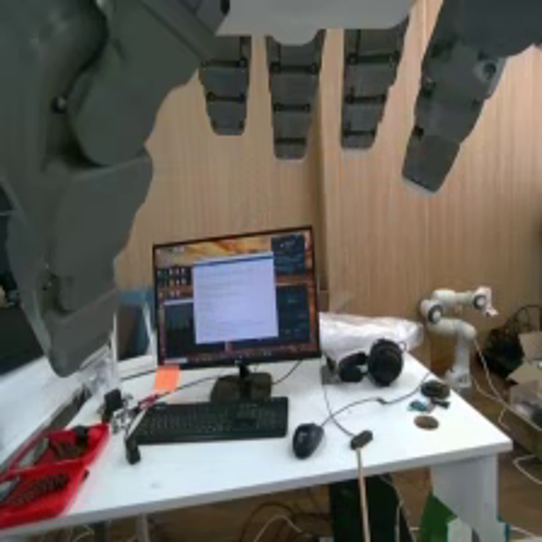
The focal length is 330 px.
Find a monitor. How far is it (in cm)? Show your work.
Position in the image: (240, 301)
Edge pixels: (158, 315), (315, 305)
Apparent size = √((315 − 158)² + (315 − 305)²) = 157 px
Real size ≈ 51.8 cm
Distance from the camera = focal length × real size / apparent size = 330 × 51.8 / 157 = 108.9 cm
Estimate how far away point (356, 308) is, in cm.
257.8
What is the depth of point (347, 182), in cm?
251.3
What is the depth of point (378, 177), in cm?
254.0
